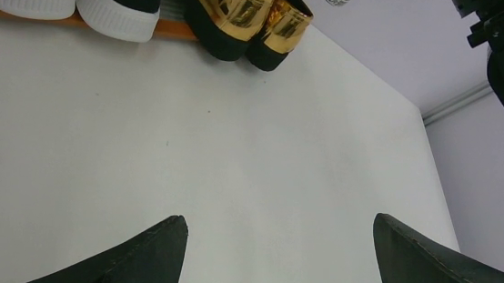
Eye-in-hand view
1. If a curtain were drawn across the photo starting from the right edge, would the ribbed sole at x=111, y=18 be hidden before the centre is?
No.
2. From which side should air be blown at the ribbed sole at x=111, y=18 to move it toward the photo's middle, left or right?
Left.
